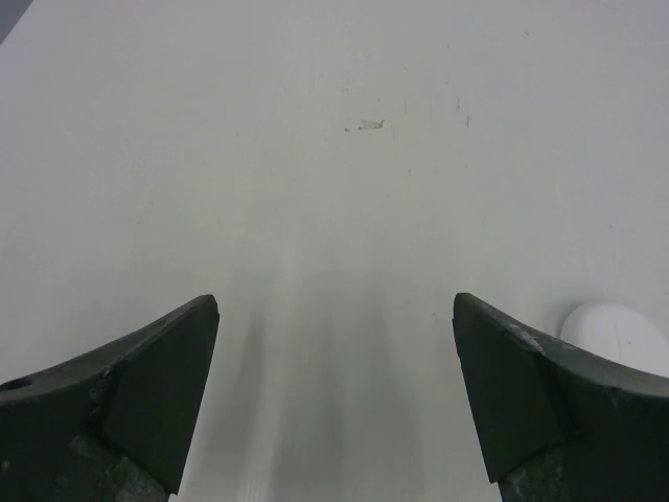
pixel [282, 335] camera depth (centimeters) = 20
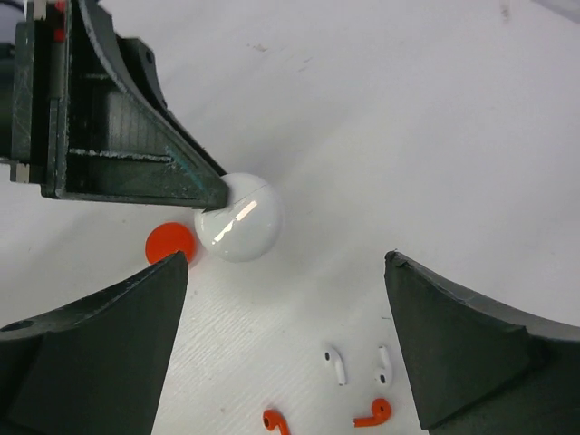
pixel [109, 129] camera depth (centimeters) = 18
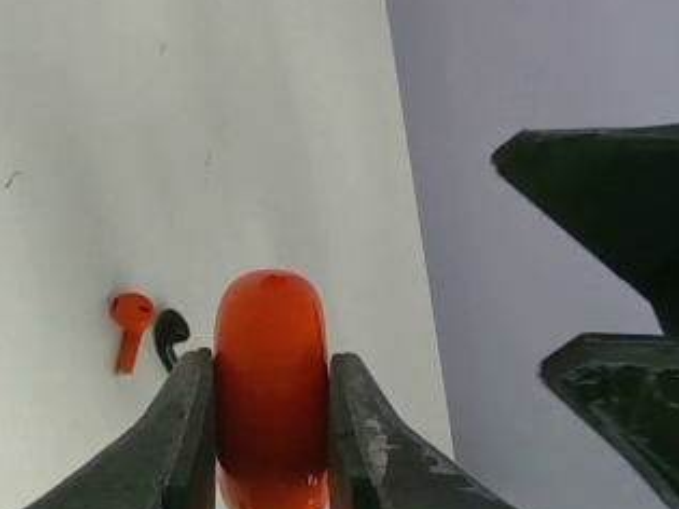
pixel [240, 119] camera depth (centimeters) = 44
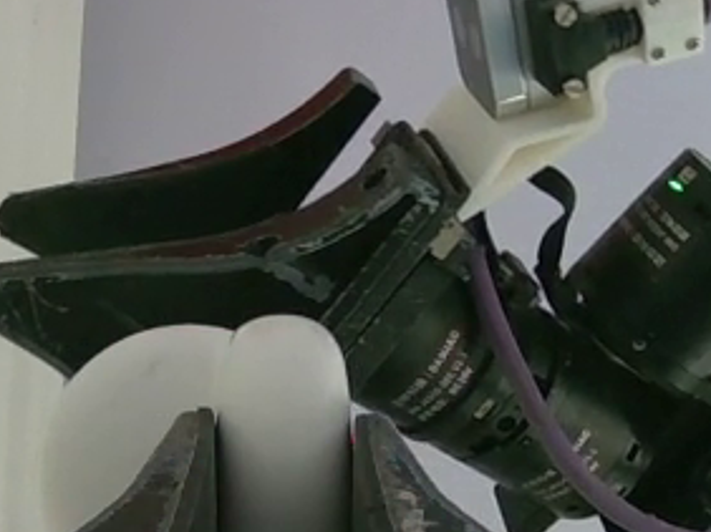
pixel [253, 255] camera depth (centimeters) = 24
